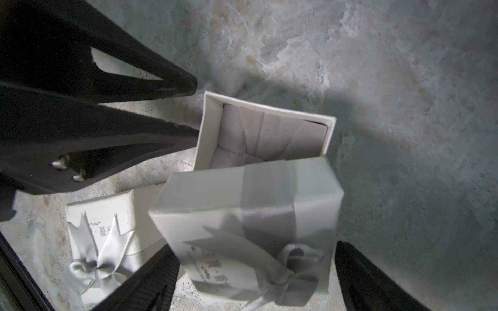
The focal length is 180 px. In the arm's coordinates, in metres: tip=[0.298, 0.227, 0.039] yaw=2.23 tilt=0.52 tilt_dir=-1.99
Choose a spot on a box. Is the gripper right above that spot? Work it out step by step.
Box: at (128, 204)
Where the gripper would land: (254, 253)
Gap right in the picture ≈ -0.084 m
Gap up in the picture ≈ 0.019 m
Picture right, in the arm's axes = (cos(yaw), sin(yaw)) = (cos(2.23), sin(2.23)) = (-0.612, 0.790)
Picture up, in the arm's axes = (-sin(yaw), cos(yaw)) = (-0.790, -0.612)
Move = gap right · picture right + gap up · picture up = -0.084 · (-0.612, 0.790) + 0.019 · (-0.790, -0.612) = (0.036, -0.078) m
New position = tip + move = (0.298, 0.227) + (0.036, -0.078) = (0.334, 0.149) m
Length of the move = √(0.036² + (-0.078)²) = 0.086 m
Lined up (within 0.02 m)? 0.086 ≥ 0.02, so no
